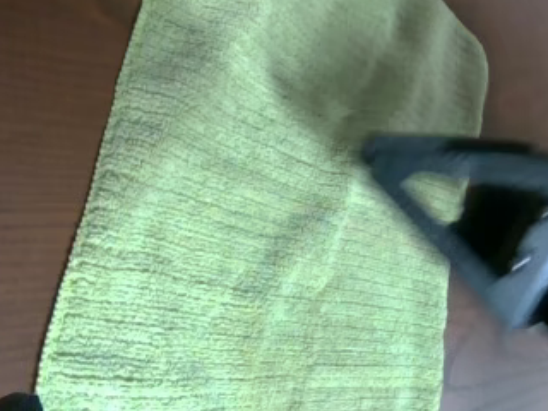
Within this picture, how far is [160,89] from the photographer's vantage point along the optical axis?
25.1 centimetres

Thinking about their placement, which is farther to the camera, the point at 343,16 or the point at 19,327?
the point at 343,16

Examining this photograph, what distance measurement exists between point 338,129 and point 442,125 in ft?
0.406

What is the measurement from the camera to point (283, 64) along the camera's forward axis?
0.303 m

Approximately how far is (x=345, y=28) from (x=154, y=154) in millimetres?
156

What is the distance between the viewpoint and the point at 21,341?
0.211 m

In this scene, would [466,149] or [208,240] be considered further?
[208,240]

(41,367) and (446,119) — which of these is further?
(446,119)

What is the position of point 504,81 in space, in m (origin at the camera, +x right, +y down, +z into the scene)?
(0.206, -0.111, 0.491)

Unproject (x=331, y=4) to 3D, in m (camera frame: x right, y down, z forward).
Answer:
(0.034, -0.118, 0.330)

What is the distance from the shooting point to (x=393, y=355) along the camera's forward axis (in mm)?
383

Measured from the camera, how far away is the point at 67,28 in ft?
0.728

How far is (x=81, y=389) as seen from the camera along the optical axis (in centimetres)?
22.7

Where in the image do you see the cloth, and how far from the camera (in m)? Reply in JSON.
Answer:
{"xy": [261, 209], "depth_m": 0.294}

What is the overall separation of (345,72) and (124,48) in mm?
148

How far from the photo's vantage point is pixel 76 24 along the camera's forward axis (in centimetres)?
22.4

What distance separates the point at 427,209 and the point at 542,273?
1.84 inches

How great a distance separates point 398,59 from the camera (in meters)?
0.378
